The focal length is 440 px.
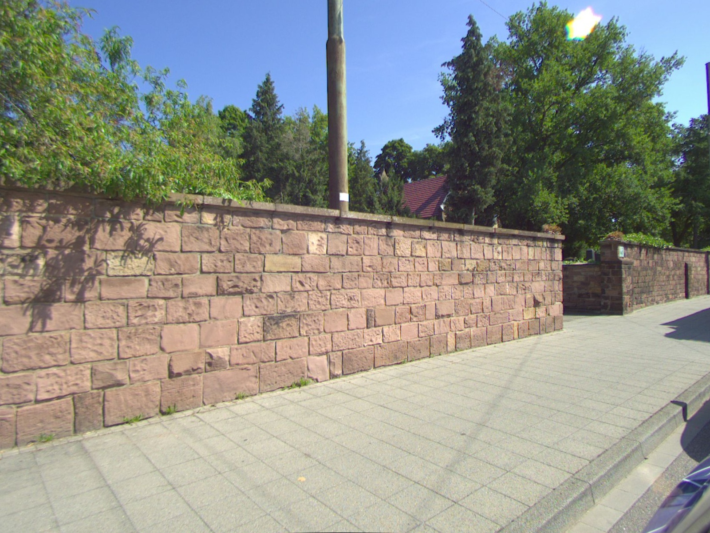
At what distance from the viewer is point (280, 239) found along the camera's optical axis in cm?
476

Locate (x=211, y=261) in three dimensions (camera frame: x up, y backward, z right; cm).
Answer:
(5, -424, -140)

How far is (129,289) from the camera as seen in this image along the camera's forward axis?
12.2 ft

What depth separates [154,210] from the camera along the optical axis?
3885 millimetres

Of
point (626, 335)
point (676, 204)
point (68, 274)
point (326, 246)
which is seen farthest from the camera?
point (676, 204)

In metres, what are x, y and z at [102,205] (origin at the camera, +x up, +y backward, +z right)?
(0.48, -3.60, -2.10)

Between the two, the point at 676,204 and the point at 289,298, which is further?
the point at 676,204

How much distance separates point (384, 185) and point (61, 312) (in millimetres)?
27871

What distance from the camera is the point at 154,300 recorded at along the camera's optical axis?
387cm

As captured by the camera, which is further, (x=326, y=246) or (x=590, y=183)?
(x=590, y=183)

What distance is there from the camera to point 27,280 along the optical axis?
326 centimetres

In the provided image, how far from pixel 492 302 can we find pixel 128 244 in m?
5.81

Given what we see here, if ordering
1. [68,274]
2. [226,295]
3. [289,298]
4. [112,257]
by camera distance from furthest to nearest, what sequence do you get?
[289,298] > [226,295] > [112,257] > [68,274]

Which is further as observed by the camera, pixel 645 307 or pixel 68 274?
pixel 645 307

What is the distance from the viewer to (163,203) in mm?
3928

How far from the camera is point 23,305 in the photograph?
3235mm

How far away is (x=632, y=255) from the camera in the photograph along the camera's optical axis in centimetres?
1346

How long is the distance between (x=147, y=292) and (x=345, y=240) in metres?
2.37

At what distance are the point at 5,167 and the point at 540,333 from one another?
28.1ft

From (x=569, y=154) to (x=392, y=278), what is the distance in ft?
105

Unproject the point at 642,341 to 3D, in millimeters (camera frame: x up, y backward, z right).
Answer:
(-1311, -8167, 5214)

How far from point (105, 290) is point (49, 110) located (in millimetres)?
1375

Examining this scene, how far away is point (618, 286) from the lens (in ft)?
42.1
